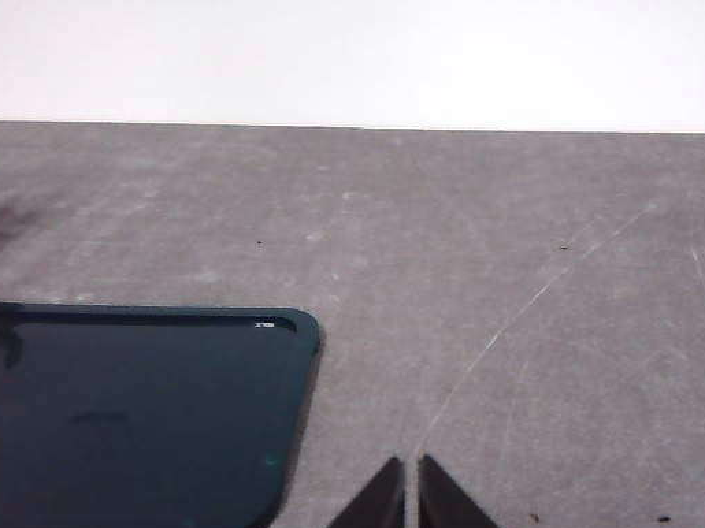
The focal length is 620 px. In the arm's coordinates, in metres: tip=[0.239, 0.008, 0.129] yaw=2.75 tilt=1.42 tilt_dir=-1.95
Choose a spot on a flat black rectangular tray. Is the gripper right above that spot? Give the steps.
Flat black rectangular tray: at (125, 426)
Going straight down, the gripper lands: below the picture
Offset right in the picture ≈ -0.139 m
Offset up in the picture ≈ 0.137 m
Picture right, in the arm's axes = (cos(yaw), sin(yaw)) = (cos(2.75), sin(2.75)) = (-0.924, 0.382)
Picture up, in the arm's axes = (-sin(yaw), cos(yaw)) = (-0.382, -0.924)
Move = offset right * picture right + offset up * picture up = -0.139 * (-0.924, 0.382) + 0.137 * (-0.382, -0.924) = (0.076, -0.180) m
Target = tip + move = (0.239, 0.008) + (0.076, -0.180) = (0.315, -0.172) m
Length of the move = sqrt(0.076^2 + (-0.180)^2) = 0.195 m
Lined up (within 0.02 m)? 0.195 >= 0.02, so no
